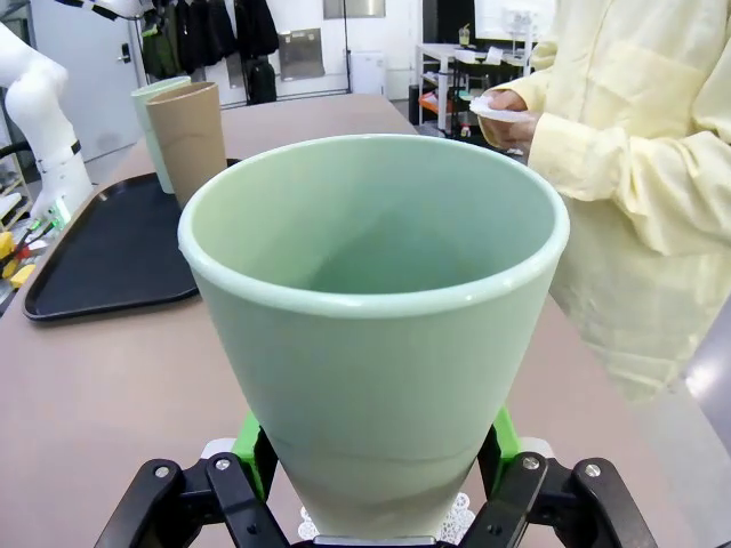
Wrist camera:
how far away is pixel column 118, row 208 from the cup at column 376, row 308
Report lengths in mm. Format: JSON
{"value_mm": 612}
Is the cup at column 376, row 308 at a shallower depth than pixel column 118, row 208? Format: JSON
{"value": true}
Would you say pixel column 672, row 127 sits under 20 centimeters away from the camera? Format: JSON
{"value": false}
